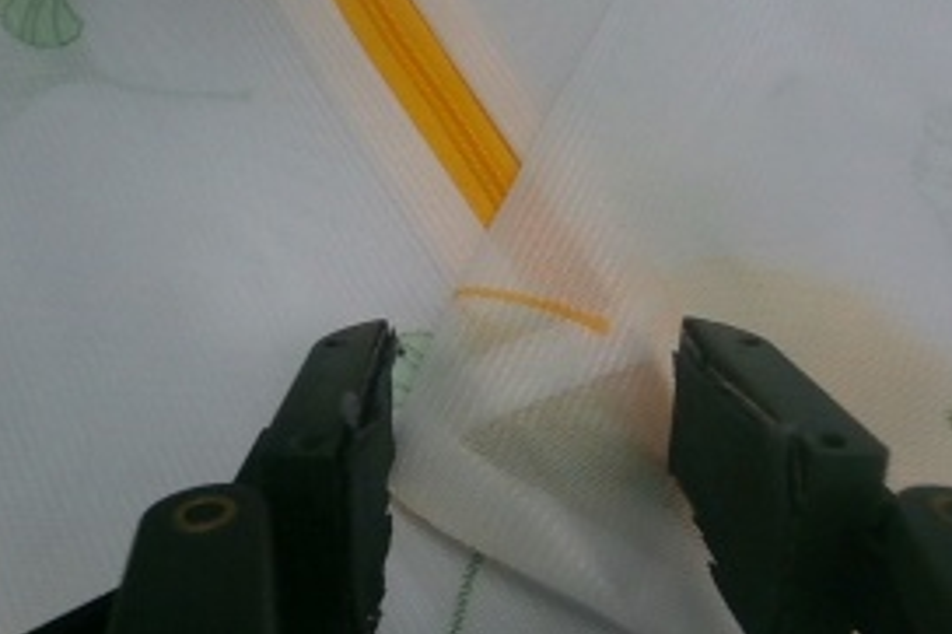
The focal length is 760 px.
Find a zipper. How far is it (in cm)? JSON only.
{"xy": [407, 68], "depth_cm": 13.5}
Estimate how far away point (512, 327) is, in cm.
11.6
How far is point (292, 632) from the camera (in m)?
0.071
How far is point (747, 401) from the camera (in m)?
0.076
